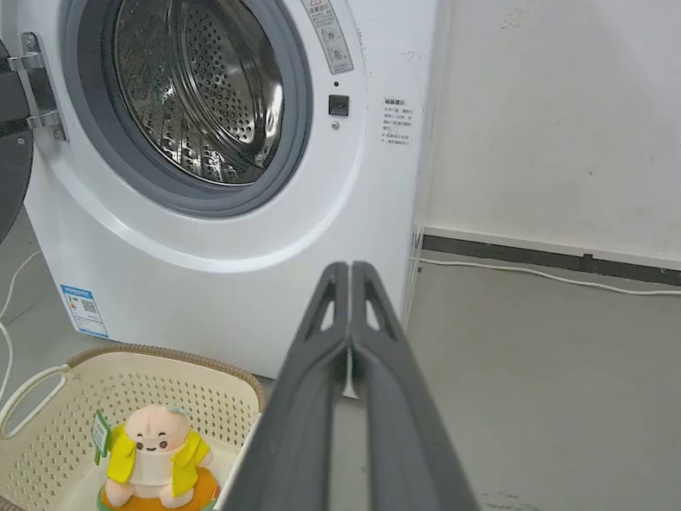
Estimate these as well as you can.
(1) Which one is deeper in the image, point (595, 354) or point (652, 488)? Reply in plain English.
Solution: Point (595, 354).
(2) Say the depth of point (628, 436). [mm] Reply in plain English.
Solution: I'd estimate 661 millimetres.
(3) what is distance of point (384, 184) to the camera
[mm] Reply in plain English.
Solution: The camera is 473 millimetres from point (384, 184).
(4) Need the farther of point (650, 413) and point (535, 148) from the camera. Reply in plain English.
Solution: Point (535, 148), it's more distant.
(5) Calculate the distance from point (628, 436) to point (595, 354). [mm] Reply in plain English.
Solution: Roughly 185 millimetres in a straight line.
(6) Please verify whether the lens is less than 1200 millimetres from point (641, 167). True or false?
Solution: True.
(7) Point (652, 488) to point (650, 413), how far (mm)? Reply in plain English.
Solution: Around 147 millimetres, point to point.
